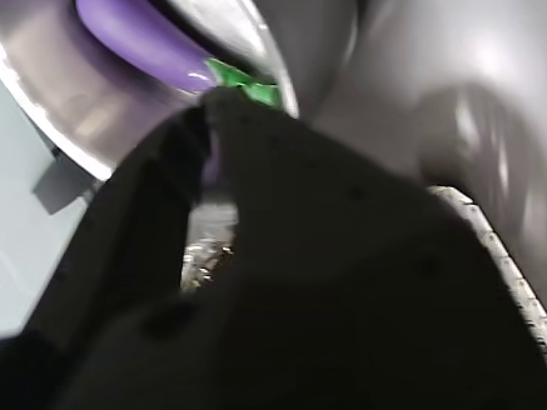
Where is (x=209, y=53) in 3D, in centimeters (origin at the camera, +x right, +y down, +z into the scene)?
(-4.0, -9.5, 32.9)

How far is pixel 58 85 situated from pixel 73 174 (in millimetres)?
254

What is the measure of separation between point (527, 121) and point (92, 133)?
0.855 ft

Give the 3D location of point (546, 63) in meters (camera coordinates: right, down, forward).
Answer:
(0.135, -0.067, 0.228)

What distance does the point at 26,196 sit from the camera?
21.01 inches

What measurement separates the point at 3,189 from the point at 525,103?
19.26 inches

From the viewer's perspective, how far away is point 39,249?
1.815ft

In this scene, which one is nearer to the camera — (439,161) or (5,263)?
(439,161)

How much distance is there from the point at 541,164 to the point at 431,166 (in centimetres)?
7.2

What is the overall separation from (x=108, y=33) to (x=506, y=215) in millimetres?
273

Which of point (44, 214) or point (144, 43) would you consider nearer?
point (144, 43)

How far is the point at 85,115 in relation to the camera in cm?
32.9

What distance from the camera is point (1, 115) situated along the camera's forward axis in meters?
0.499

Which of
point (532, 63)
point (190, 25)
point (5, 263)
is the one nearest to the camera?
point (532, 63)

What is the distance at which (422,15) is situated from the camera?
0.250 m

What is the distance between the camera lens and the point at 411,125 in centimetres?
30.5

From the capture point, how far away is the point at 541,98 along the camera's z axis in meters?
0.243

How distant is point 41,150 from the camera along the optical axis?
21.38 inches

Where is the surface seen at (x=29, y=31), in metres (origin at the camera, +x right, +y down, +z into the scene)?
(-0.154, -0.109, 0.302)

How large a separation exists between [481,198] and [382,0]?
13.6 cm

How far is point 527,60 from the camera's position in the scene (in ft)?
0.766

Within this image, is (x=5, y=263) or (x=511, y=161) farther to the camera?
(x=5, y=263)

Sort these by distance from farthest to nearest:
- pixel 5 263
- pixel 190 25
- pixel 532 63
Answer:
pixel 5 263 > pixel 190 25 > pixel 532 63
